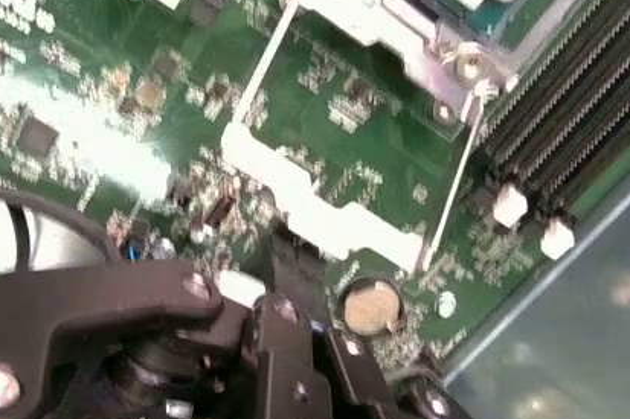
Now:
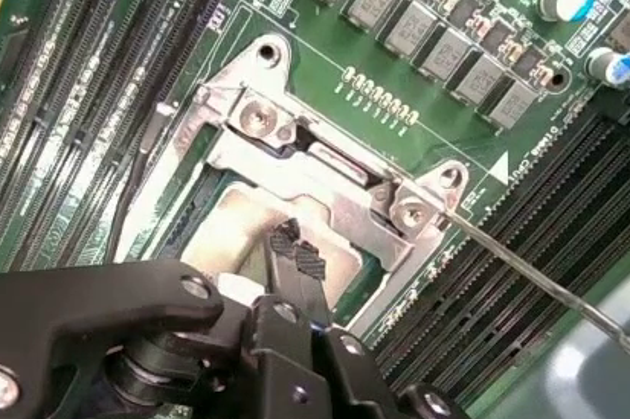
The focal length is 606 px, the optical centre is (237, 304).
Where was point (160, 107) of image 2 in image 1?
out of view
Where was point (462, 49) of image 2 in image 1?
out of view
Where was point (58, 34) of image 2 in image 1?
out of view
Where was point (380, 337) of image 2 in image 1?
out of view
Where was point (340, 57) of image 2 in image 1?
out of view
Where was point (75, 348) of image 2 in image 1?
on the gripper
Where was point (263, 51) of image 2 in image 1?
out of view
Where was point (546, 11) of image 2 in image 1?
out of view
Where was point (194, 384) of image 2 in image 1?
on the gripper
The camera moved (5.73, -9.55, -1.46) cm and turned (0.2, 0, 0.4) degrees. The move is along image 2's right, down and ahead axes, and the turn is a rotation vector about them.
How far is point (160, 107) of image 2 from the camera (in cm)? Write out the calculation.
Same point in image 1: out of view, so can't triangulate
Depth ≈ 14.4 cm
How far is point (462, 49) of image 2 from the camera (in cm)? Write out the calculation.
Same point in image 1: out of view, so can't triangulate
Depth ≈ 13.3 cm
